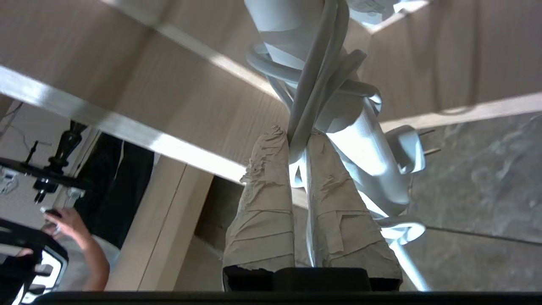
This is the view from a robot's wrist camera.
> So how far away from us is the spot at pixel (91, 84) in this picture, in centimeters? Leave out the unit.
20.2
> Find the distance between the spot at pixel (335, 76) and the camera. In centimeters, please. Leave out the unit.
12.4
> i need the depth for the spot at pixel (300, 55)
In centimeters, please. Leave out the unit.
13.0
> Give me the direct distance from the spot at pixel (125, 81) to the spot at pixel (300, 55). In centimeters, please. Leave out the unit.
15.3
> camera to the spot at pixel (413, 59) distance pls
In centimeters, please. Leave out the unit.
24.4
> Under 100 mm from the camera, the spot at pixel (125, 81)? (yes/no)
no
